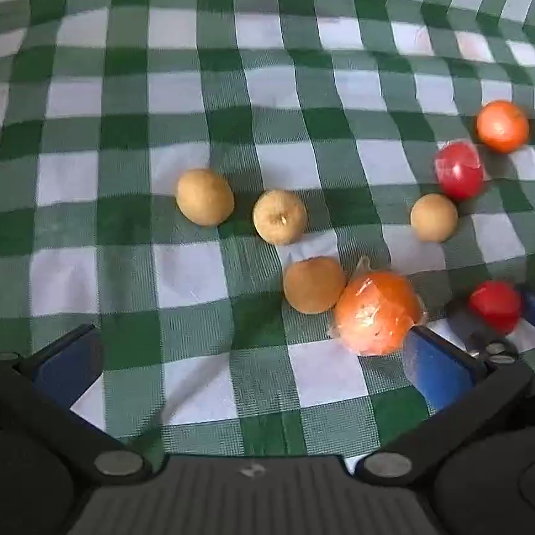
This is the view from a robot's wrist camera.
Counting pixel rows from the top of the image, which of the bare orange at (502, 126) or the tan fruit at (314, 284) has the lower row index?
=> The bare orange
After mirroring the image left-to-right, which would appear higher, the tan fruit at (314, 284) or the oval red fruit at (458, 170)?
=> The oval red fruit
A person stands opposite the camera, facing it. Is 'reach right from the tan fruit at (314, 284)' the right advice for getting the bare orange at (502, 126)?
=> No
Pushing the bare orange at (502, 126) in a straight line until it touches the tan fruit at (314, 284): which way does the bare orange at (502, 126) travel in the camera's view, right or left?
=> Left
